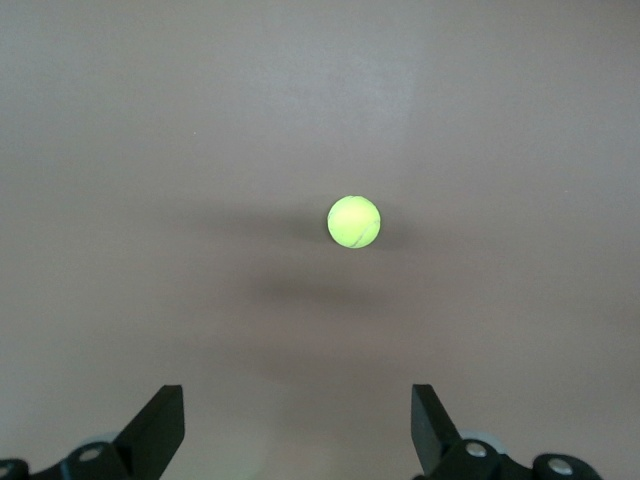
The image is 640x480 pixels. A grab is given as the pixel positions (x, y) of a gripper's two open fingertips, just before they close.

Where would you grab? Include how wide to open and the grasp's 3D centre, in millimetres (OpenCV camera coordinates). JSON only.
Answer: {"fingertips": [[321, 229], [385, 210]], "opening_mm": 85, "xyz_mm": [38, -31, 497]}

